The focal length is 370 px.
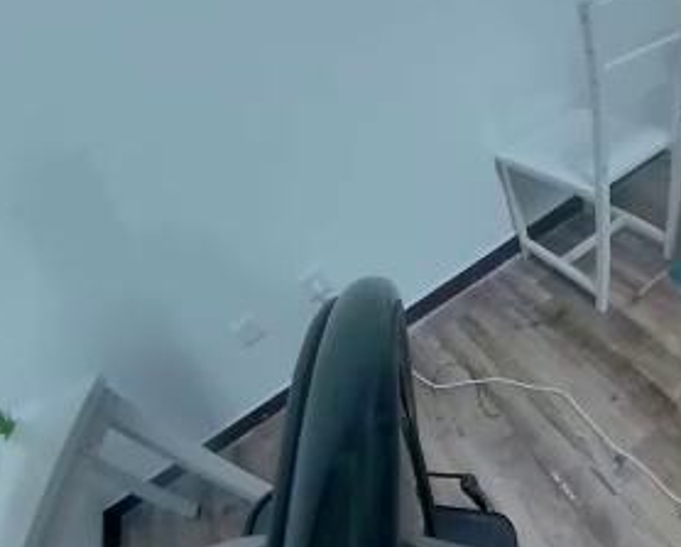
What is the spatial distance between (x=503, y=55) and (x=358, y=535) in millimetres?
1274

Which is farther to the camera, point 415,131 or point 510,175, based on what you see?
point 510,175

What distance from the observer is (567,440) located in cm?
80.7

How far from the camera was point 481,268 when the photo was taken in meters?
1.334

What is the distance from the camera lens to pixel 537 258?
1.311m

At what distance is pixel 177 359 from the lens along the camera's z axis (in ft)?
3.634

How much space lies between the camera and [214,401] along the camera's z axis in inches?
48.12

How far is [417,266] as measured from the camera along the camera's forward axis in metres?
1.252

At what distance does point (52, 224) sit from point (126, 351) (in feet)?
1.434

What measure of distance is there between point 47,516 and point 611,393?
4.181 feet

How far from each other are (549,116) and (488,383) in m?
0.911

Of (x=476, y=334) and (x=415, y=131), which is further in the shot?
(x=476, y=334)

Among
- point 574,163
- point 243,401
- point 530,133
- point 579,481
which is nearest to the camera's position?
point 579,481

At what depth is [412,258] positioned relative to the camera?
1230 millimetres

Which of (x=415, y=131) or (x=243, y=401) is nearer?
(x=415, y=131)

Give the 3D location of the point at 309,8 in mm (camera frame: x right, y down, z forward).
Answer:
(-71, -636, 824)

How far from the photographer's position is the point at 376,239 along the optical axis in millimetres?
1154

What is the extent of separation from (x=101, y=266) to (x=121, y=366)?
0.348 m

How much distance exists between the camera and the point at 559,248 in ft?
4.217

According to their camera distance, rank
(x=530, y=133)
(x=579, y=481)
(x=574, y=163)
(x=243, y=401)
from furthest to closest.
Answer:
(x=243, y=401)
(x=530, y=133)
(x=574, y=163)
(x=579, y=481)

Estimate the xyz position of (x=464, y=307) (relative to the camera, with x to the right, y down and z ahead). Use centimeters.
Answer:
(44.8, 11.6, 129.9)

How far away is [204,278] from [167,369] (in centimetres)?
35.0

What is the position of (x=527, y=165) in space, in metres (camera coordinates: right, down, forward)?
(0.533, -0.325, 1.012)
